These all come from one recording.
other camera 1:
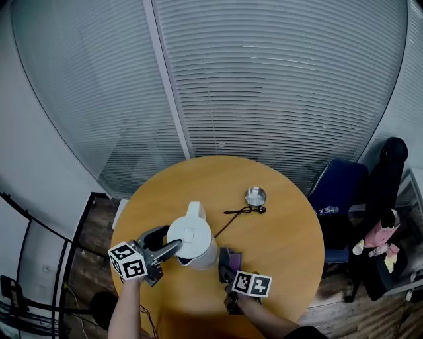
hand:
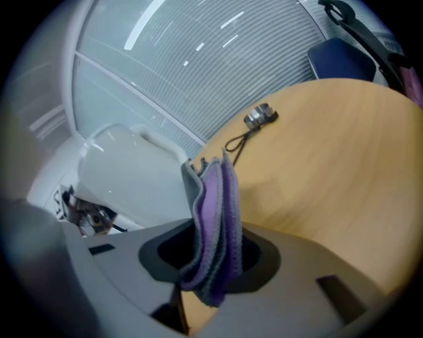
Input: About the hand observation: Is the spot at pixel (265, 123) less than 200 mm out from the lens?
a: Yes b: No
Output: b
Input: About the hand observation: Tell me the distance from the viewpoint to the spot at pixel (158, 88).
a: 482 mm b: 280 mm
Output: a
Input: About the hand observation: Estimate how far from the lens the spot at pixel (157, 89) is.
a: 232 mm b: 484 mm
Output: b
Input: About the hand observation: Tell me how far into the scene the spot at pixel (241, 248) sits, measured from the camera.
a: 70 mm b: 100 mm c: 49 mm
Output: a
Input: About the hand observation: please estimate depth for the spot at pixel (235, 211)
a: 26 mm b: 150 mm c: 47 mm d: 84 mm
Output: d
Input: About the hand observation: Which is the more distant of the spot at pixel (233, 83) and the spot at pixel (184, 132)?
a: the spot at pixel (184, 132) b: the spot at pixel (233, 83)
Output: a
